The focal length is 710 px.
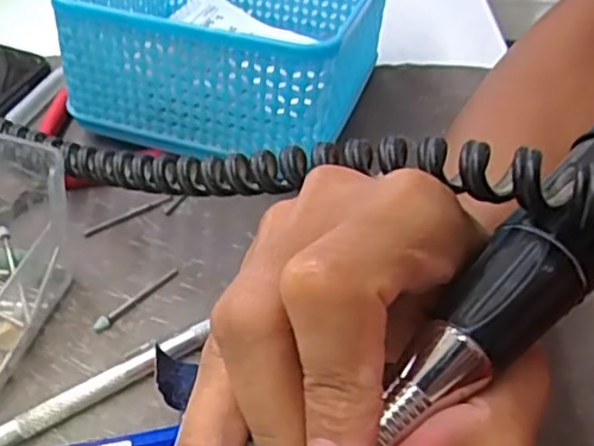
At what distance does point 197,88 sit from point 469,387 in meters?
0.18

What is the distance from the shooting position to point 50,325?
0.27 m

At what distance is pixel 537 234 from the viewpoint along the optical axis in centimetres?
17.6

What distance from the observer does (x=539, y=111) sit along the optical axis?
30.7 cm

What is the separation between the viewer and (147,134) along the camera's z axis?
32.0cm

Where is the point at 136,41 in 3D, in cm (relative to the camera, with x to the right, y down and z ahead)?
(-6.7, -7.5, 29.2)

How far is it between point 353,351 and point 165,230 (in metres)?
0.18

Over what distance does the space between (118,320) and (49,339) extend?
0.03m

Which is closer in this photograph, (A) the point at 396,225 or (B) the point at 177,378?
(A) the point at 396,225

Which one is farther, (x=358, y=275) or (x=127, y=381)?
(x=127, y=381)

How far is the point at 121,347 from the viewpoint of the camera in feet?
0.85

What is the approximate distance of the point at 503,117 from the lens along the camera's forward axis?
31.1cm

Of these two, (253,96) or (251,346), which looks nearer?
(251,346)

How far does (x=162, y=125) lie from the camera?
315 mm

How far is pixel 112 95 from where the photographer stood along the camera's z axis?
0.31 m

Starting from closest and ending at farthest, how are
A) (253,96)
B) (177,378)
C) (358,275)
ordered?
(358,275) < (177,378) < (253,96)

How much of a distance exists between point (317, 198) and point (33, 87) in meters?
0.23

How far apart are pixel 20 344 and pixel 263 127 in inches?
5.15

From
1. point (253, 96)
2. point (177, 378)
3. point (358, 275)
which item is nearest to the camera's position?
point (358, 275)

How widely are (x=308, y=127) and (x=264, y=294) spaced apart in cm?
15.4

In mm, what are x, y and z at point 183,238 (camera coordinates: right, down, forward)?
(-49, 7, 301)

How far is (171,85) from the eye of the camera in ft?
0.99

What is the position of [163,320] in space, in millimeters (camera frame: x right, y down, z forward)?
(-52, 38, 271)
